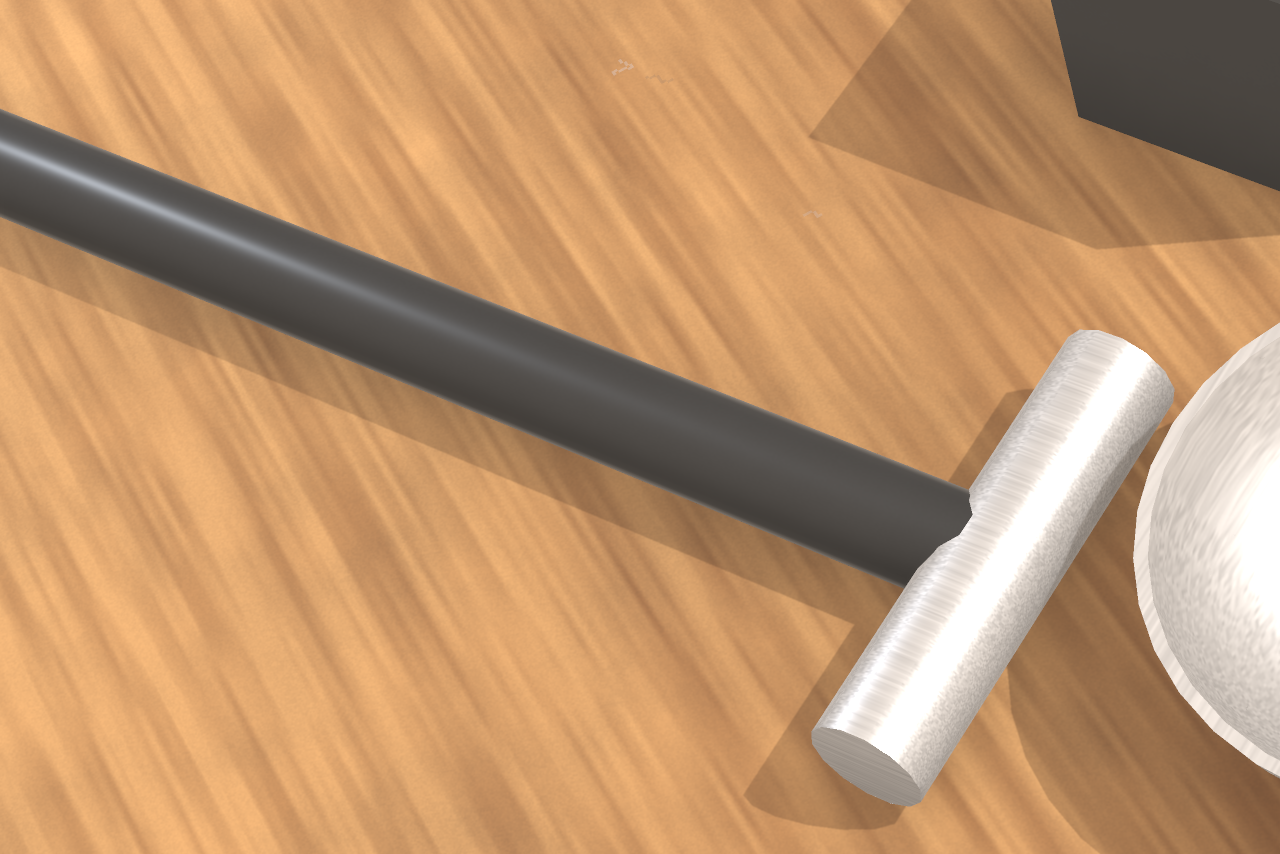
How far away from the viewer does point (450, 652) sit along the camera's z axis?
87.9 centimetres

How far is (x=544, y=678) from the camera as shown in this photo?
2.852 ft

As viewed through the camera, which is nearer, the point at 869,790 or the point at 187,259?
the point at 869,790

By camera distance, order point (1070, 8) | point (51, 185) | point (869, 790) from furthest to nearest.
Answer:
point (51, 185)
point (1070, 8)
point (869, 790)

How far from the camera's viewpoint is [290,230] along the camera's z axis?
93.1cm

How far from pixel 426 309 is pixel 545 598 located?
0.245 ft

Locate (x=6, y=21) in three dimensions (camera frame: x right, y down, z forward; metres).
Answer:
(-0.165, -0.106, 1.027)

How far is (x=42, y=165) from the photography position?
959 millimetres

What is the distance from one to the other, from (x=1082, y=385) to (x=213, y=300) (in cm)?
21.8

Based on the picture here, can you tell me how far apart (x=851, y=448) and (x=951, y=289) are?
0.06m

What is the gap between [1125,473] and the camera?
2.793ft

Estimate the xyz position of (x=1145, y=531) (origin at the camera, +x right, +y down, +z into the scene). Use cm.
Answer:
(10.4, 2.2, 81.1)

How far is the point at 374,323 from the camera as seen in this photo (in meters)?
0.91

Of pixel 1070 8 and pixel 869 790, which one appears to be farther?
pixel 1070 8

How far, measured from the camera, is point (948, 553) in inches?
32.74

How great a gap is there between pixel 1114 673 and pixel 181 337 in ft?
0.83

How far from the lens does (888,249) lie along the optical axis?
914 millimetres

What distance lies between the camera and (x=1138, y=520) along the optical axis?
0.81m

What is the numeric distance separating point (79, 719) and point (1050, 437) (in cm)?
23.0

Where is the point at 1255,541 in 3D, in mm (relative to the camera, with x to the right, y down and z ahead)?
(130, 24, 832)

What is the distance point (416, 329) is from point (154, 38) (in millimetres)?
151

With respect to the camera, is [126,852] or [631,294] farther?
[631,294]

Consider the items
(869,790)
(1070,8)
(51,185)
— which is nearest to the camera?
(869,790)
